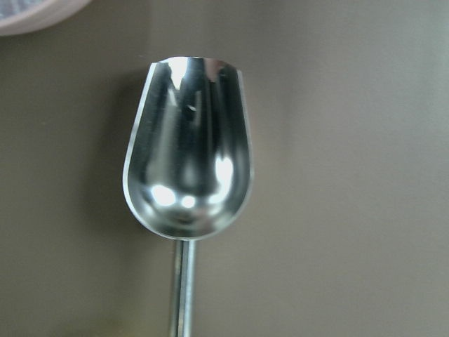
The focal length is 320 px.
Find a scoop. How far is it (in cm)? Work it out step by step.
Pixel: (187, 171)
Endpoints: (123, 182), (241, 208)
Apparent size = sqrt((241 - 123)^2 + (208 - 182)^2) = 121 px
Physical size ≈ 9.7 cm
Distance from the camera = focal length * physical size / apparent size = 320 * 9.7 / 121 = 25.7 cm
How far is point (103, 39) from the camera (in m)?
0.270
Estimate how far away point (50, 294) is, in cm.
30.0
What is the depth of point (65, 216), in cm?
29.0
